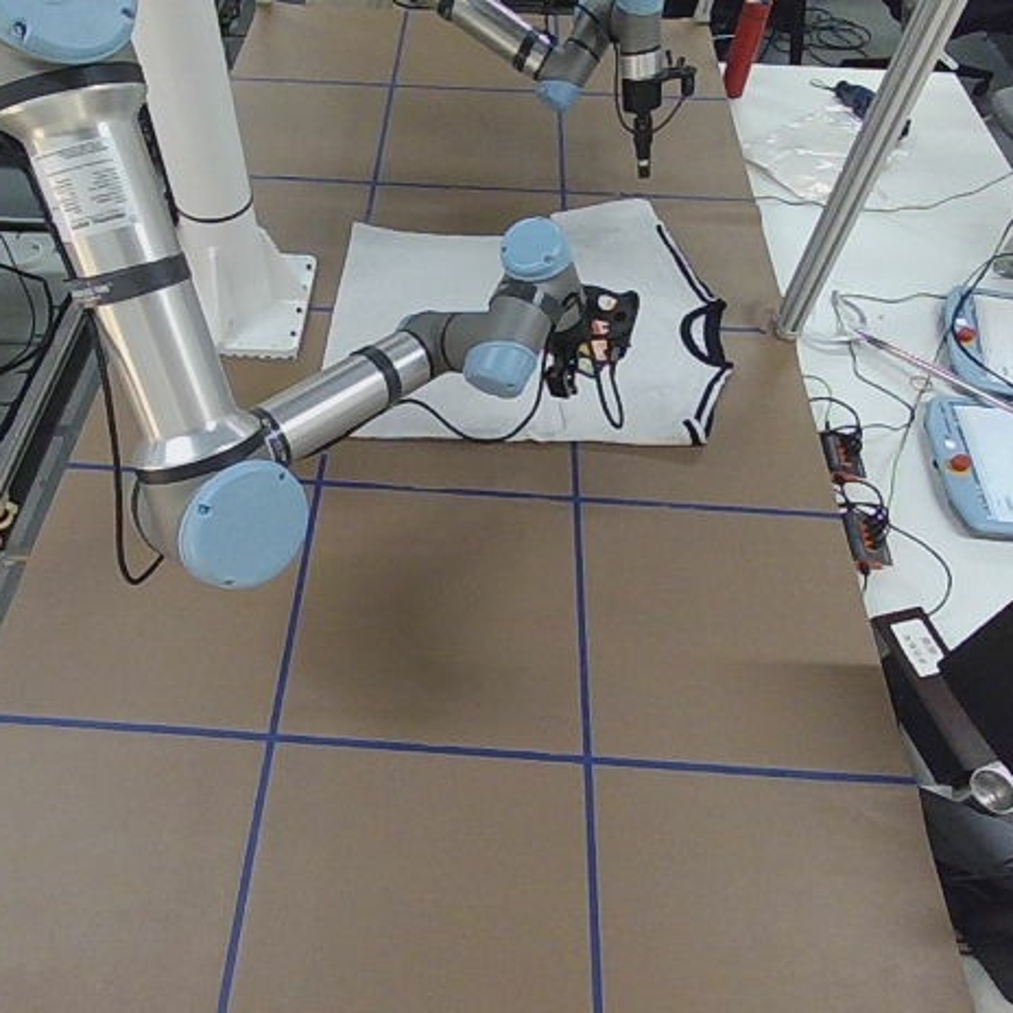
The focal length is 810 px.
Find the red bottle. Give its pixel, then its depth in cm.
(747, 36), 199.8 cm
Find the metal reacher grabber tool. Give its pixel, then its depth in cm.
(850, 319), 162.1 cm
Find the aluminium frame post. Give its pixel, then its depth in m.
(915, 44), 1.028 m
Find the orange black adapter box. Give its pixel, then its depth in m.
(841, 448), 1.384 m
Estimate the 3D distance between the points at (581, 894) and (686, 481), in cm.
63.5
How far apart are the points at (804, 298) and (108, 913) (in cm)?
136.3
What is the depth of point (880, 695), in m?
1.059
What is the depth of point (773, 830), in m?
0.957
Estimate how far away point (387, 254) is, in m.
1.569
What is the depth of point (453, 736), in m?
1.021
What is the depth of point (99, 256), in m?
0.613
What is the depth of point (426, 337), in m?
0.979
